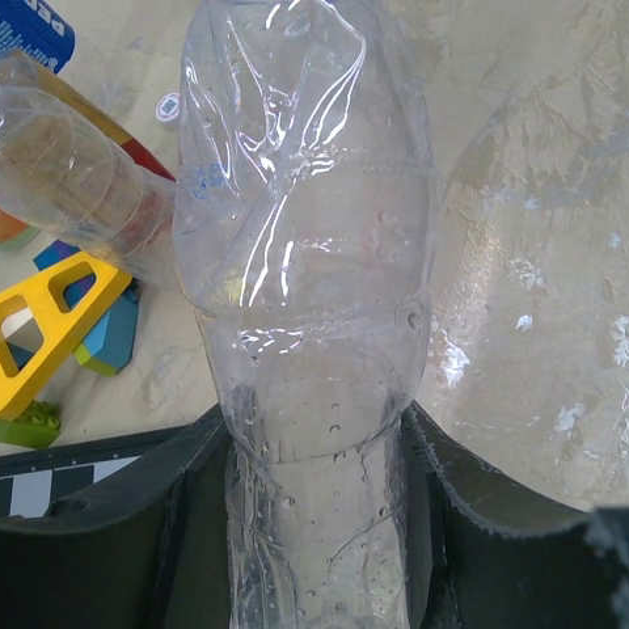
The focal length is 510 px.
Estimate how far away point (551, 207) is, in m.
0.315
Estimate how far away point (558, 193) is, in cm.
31.6
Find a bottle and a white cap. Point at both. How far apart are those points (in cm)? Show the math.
Bottle: pixel (17, 143), depth ≈ 23.2 cm
White cap: pixel (168, 105), depth ≈ 43.4 cm
Gap in the image plane ≈ 10.2 cm
Depth gap = 43.4 - 23.2 = 20.2 cm
Straight-line distance = √(gap in the image plane² + depth gap²) = √(10.2² + 20.2²) = 22.6 cm
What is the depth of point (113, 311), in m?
0.367
